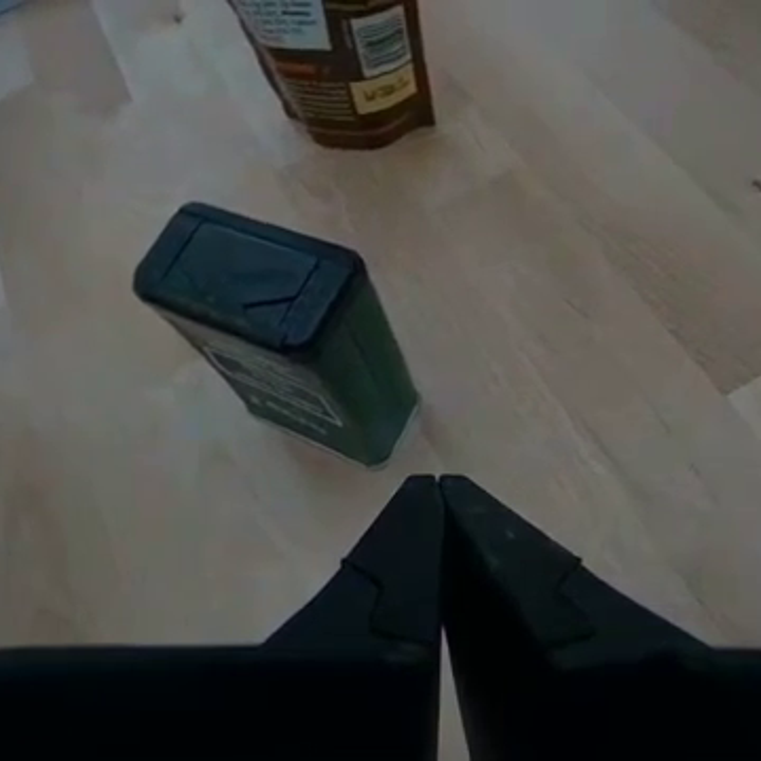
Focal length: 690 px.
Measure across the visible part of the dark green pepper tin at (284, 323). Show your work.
Physical size ~ 9.1 cm
Edges: (146, 255), (415, 389)
Apparent size = sqrt((415 - 146)**2 + (389 - 255)**2) = 301 px
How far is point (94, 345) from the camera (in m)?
0.28
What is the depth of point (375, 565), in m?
0.07
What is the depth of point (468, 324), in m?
0.24
